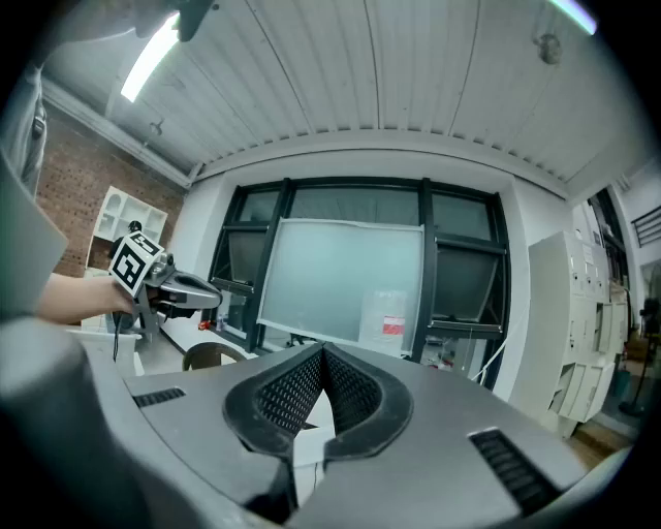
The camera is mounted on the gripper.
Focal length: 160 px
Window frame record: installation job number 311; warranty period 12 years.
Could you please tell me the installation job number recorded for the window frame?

Job number 311

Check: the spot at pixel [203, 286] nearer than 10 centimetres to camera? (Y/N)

N

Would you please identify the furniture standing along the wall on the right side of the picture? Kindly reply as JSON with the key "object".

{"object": "white lockers"}

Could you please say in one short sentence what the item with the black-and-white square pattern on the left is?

It is a fiducial marker attached to a hand-held gripper device.

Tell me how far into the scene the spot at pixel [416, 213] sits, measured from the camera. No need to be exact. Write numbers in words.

One hundred fifty-one centimetres

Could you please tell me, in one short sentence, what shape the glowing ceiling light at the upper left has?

It is a long, straight, narrow bar.

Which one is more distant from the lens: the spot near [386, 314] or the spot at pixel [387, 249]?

The spot at pixel [387, 249]

